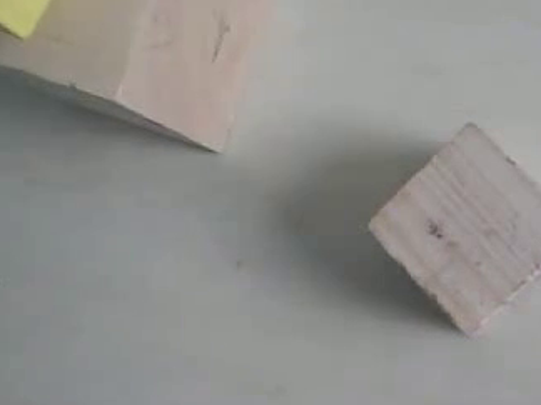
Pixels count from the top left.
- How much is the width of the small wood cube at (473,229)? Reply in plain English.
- Probably around 4.8 cm.
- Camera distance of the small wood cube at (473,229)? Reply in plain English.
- I'd estimate 26.3 cm.
